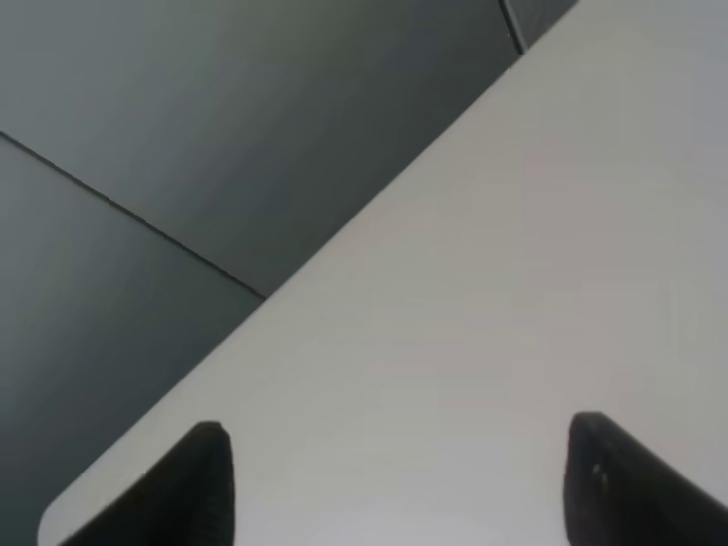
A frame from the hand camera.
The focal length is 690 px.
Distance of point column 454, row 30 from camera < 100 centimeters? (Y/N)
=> Y
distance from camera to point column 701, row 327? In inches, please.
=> 16.7 inches
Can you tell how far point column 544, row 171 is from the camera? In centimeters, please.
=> 51.2 centimeters
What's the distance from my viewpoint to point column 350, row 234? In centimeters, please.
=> 57.4 centimeters
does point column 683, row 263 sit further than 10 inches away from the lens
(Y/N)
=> Y
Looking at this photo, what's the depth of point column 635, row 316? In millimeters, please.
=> 445 millimeters
